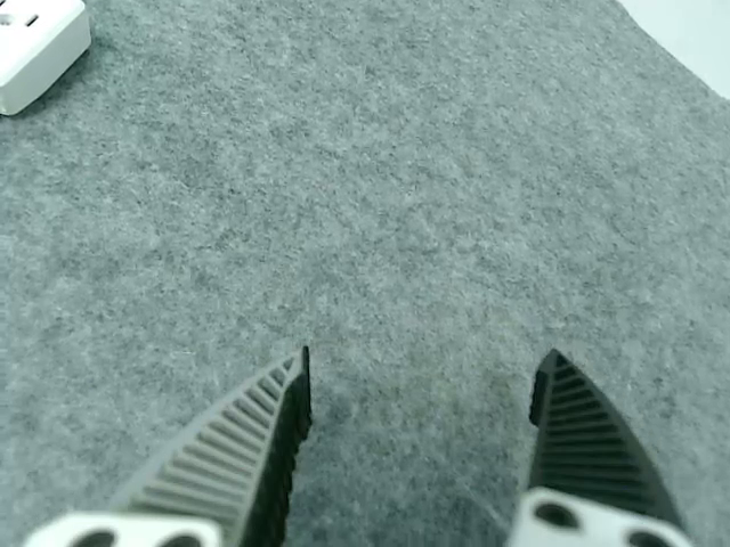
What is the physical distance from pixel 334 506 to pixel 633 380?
149 mm

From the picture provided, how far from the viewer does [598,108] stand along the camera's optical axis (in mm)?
317

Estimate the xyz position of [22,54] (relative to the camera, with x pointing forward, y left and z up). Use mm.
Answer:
(172, 114, 74)

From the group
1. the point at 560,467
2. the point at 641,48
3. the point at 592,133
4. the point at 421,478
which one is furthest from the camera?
the point at 641,48

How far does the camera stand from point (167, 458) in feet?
0.292

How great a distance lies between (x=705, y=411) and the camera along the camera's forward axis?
239mm

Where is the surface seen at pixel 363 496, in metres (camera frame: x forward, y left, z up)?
(0.171, 0.000, -0.073)

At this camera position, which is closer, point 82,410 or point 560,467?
point 560,467

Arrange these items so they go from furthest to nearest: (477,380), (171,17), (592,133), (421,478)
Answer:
(592,133) > (171,17) > (477,380) > (421,478)

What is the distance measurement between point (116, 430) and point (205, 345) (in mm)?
36

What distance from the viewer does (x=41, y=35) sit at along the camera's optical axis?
176 millimetres

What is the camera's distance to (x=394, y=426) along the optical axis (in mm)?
185

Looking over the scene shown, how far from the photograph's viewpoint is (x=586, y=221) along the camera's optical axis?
0.267 meters

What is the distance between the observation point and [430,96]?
268mm

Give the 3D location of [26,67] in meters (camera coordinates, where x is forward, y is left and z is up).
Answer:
(0.174, 0.114, 0.070)

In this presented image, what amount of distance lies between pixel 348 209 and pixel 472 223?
0.201ft

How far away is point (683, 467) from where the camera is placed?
221mm

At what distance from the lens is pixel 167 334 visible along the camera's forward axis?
0.566 feet

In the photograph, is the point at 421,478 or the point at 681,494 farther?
the point at 681,494

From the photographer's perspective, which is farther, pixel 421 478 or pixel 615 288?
pixel 615 288

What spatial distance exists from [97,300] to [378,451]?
0.107 meters

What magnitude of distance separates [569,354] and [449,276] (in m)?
0.063

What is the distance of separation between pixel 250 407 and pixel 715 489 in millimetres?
222
